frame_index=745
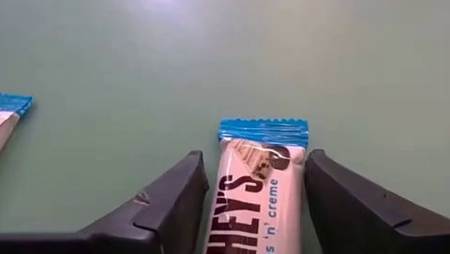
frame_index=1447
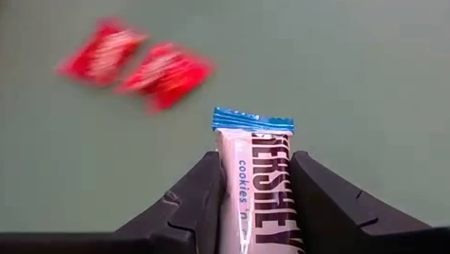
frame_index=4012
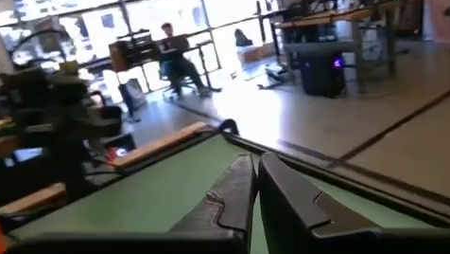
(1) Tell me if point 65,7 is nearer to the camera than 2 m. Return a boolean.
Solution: false
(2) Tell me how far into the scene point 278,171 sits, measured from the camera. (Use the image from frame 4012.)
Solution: approx. 0.088 m
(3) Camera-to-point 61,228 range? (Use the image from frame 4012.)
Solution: approx. 0.586 m
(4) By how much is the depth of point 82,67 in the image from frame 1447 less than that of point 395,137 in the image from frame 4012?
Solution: 2.128 m
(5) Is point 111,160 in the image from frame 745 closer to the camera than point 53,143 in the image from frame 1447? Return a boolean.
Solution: true
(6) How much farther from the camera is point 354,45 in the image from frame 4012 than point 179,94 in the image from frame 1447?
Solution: 3.369 m
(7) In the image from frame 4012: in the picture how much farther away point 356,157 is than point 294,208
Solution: approx. 2.275 m
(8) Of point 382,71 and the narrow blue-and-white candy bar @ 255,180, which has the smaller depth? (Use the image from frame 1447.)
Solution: the narrow blue-and-white candy bar @ 255,180
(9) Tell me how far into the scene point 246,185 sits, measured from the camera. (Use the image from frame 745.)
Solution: approx. 0.099 m
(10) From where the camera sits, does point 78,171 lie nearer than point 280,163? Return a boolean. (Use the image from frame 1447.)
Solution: false
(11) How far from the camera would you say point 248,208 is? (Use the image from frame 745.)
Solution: approx. 0.095 m
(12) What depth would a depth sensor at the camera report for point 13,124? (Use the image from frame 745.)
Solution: approx. 0.122 m
